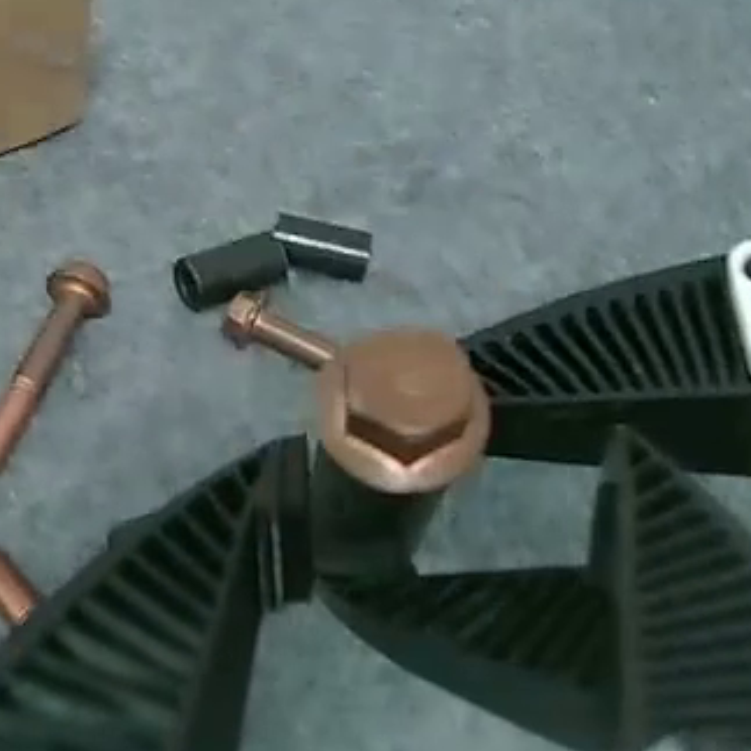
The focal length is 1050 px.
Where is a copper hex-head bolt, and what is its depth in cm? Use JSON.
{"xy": [405, 405], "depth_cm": 12.0}
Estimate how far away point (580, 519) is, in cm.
32.7
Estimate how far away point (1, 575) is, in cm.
26.6
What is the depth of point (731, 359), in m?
0.139
